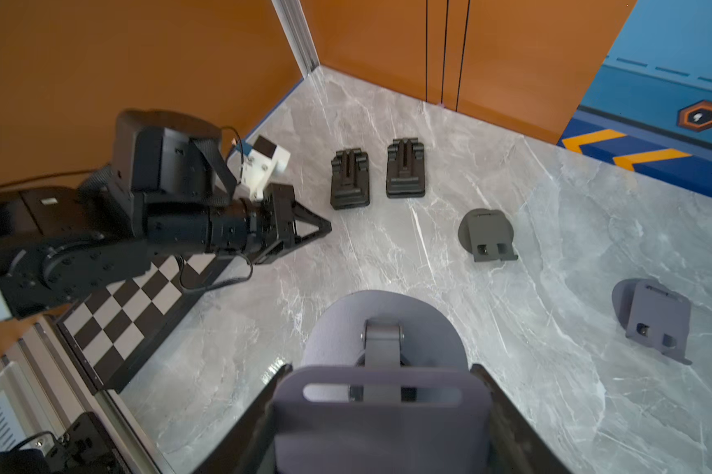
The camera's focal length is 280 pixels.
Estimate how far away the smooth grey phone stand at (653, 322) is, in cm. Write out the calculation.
Real size ≈ 8.0 cm
Opposite edges: (643, 345), (669, 290)
Size in pixels = √((669 − 643)² + (345 − 290)²) = 61 px
Depth = focal length × real size / size in pixels = 280 × 8.0 / 61 = 36.7 cm
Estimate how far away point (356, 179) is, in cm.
51.1
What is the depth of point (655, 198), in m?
0.44
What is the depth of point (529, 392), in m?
0.35
